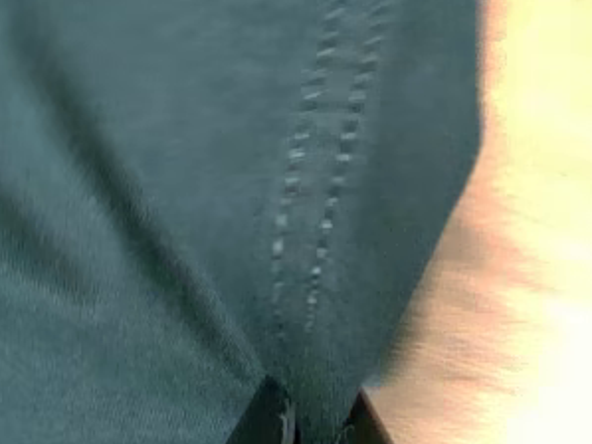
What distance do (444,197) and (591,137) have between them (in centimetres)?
5.9

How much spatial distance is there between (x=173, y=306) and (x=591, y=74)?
167 millimetres

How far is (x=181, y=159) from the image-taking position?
0.21m

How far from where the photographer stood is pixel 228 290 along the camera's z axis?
0.20 metres

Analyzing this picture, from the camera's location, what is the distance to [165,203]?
0.20 metres

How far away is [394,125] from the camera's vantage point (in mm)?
219

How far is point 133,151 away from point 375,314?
0.09 metres

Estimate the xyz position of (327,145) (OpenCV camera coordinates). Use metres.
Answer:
(0.011, -0.026, 0.215)

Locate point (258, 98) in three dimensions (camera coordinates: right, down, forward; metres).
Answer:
(-0.013, -0.042, 0.214)

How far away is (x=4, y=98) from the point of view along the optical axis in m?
0.20

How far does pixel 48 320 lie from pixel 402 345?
110 millimetres

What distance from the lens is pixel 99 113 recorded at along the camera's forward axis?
205 mm

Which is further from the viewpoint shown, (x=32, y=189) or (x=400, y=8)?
(x=400, y=8)

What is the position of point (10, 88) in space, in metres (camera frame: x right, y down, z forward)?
(-0.089, -0.042, 0.202)

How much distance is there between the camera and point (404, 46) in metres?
0.22

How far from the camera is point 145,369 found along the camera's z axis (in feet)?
0.65

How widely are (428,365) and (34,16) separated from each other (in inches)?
6.72

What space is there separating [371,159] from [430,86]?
34 millimetres

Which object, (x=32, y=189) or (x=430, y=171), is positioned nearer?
(x=32, y=189)

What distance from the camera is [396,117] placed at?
21.9 centimetres

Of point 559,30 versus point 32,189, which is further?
point 559,30
